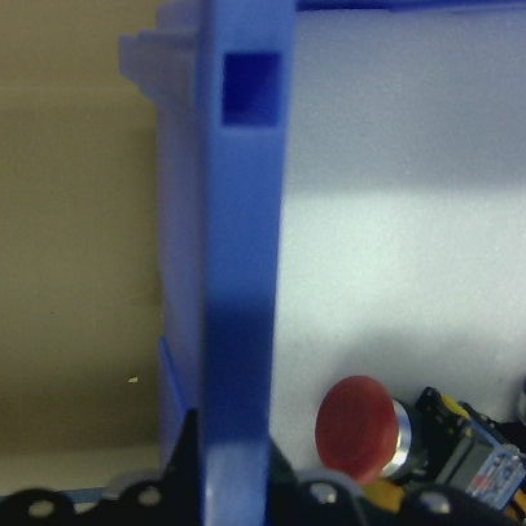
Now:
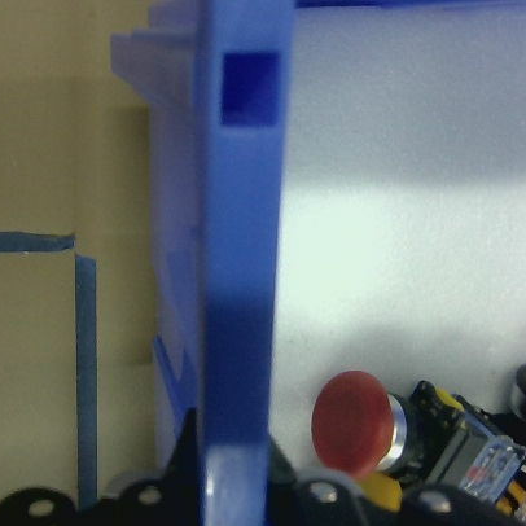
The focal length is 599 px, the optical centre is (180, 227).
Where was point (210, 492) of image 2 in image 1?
moved
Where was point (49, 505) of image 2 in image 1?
on the gripper
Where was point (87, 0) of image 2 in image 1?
out of view
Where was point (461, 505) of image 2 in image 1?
on the gripper
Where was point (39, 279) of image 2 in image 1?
out of view
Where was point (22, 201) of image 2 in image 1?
out of view
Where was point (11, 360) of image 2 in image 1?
out of view
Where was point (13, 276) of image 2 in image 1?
out of view
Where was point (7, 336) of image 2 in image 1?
out of view
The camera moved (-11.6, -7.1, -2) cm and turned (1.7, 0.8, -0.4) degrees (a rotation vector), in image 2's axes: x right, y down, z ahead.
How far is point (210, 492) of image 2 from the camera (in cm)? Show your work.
Same point in image 1: it moved, so can't triangulate
Depth ≈ 11.2 cm
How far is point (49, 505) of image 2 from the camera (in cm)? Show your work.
Same point in image 1: it moves with the camera, so can't triangulate
Depth ≈ 11.0 cm
